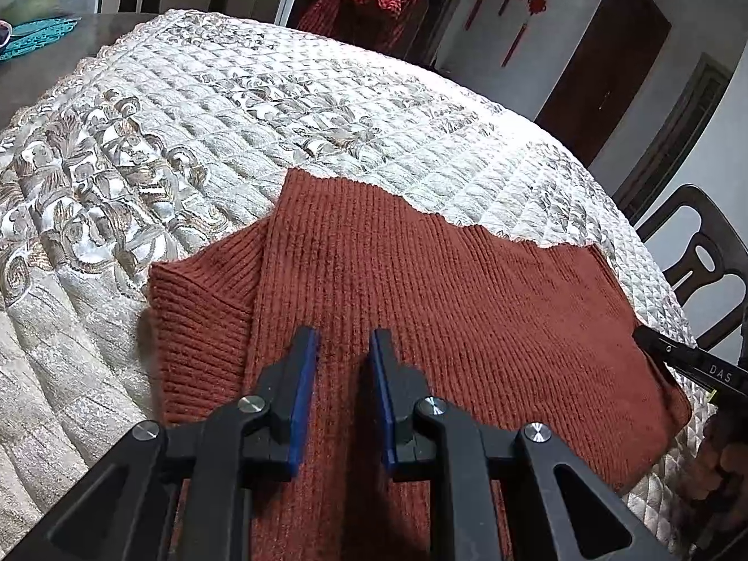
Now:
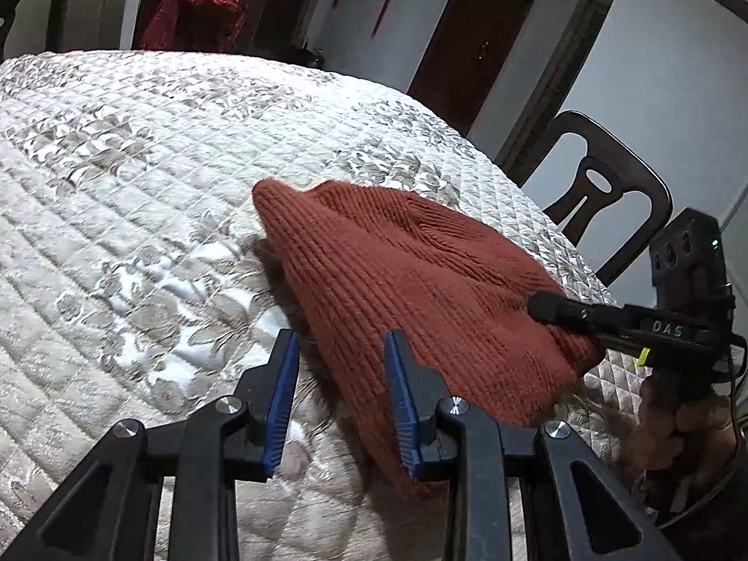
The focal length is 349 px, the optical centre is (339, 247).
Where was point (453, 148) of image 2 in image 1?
[603, 203]
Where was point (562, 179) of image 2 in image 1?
[674, 249]
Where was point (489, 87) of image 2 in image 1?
[604, 139]
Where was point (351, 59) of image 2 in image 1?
[481, 85]
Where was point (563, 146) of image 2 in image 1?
[680, 217]
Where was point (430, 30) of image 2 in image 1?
[559, 71]
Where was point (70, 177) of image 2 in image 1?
[307, 145]
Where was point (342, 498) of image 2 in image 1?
hidden
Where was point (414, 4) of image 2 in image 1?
[546, 41]
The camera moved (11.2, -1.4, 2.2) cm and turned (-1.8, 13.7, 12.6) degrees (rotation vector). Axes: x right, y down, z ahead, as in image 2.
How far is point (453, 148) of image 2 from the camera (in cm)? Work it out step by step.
In image 1: (603, 203)
Lens distortion: too large to triangulate
Estimated depth ≈ 52.3 cm
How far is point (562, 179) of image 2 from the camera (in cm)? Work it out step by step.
In image 1: (674, 249)
Lens distortion: too large to triangulate
Estimated depth ≈ 72.5 cm
